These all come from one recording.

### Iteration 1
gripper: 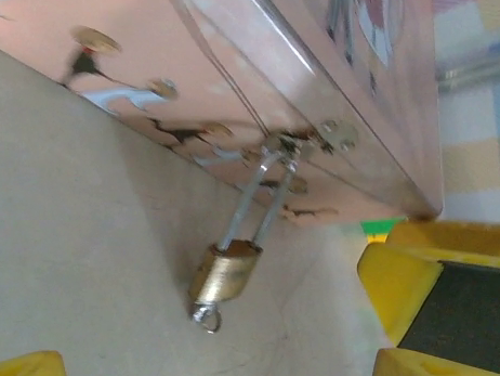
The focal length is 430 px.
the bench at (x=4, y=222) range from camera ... 12.8 centimetres
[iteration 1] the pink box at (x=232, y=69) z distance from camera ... 13.4 centimetres

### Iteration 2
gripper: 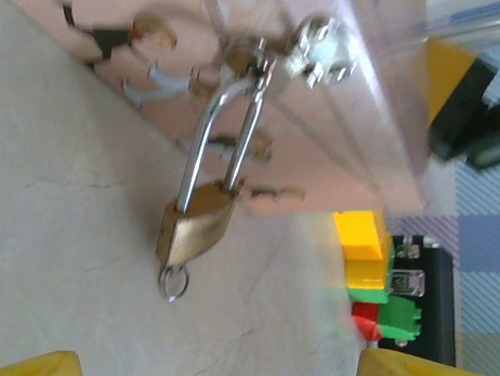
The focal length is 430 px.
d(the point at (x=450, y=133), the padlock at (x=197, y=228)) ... 18.4 centimetres
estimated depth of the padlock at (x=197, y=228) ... 14.2 centimetres
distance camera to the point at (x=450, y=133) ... 26.0 centimetres
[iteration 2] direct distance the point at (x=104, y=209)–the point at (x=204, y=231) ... 3.4 centimetres
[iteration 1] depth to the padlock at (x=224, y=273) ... 17.8 centimetres
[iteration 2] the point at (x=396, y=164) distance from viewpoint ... 16.5 centimetres
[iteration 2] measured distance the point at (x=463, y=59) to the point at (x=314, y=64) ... 19.0 centimetres
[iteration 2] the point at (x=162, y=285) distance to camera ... 16.3 centimetres
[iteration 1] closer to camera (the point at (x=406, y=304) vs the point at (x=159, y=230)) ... the point at (x=406, y=304)
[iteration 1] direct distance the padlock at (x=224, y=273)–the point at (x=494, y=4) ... 65.1 centimetres
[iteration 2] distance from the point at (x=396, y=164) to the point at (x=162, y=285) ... 10.1 centimetres
